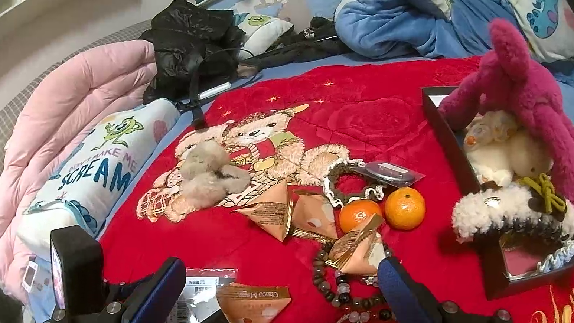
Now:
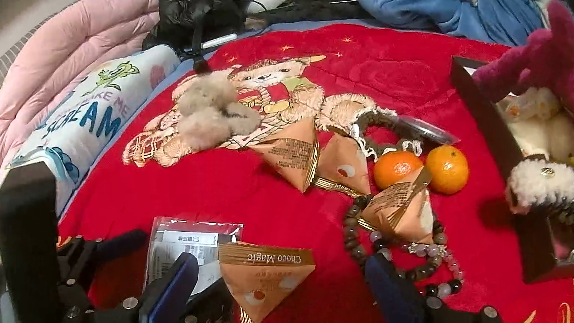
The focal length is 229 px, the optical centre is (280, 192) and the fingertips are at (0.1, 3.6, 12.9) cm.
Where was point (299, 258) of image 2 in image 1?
[276, 294]
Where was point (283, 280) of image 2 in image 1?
[264, 310]
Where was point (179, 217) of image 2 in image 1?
[188, 265]
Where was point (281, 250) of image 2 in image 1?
[262, 288]
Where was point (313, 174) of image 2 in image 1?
[288, 227]
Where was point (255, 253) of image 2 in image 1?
[242, 291]
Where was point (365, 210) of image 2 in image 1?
[330, 253]
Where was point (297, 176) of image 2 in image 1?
[276, 230]
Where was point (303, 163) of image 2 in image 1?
[280, 219]
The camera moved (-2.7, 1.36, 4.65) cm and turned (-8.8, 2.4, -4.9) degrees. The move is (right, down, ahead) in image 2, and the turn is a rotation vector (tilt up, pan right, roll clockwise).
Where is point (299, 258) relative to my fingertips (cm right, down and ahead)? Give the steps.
In image 1: (276, 294)
Lens distortion: small
Without the rotation = (276, 294) rotated by (8.8, -2.4, 4.9) degrees = (260, 253)
Shift in x = 260 - 299 = -39 px
Pixels from centre = 260 - 280 = -20 px
Depth = (focal length * move right - pixels from centre * move ahead) / shift = (229 * (-2.7) - (-20) * 4.65) / (-39) = (-618.3 - (-93)) / (-39) = -525.3 / (-39) = 13.5 cm
Right of the camera ≈ 1.1 cm
Down from the camera ≈ 4.1 cm
Offset = (right, down, depth) - fingertips = (1.1, 4.1, 13.5) - (0.1, 3.6, 12.9) = (1.0, 0.5, 0.6) cm
Between the fingers? yes
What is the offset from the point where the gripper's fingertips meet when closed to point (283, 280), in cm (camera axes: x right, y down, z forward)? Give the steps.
In image 1: (264, 310)
Lens distortion: too large to triangulate
Estimated depth ≈ 12.1 cm
Right of the camera ≈ 0.1 cm
Down from the camera ≈ 4.9 cm
Offset = (right, down, depth) - fingertips = (0.1, 4.9, 12.1) - (0.1, 3.6, 12.9) = (0.0, 1.3, -0.8) cm
Between the fingers? maybe
